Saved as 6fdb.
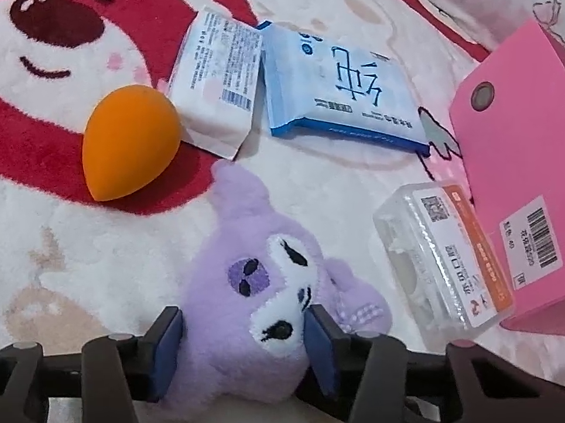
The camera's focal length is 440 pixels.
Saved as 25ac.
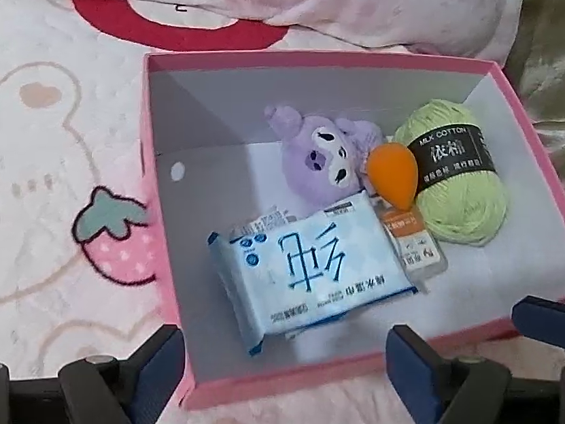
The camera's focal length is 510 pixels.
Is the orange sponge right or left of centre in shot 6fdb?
left
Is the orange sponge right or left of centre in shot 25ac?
right
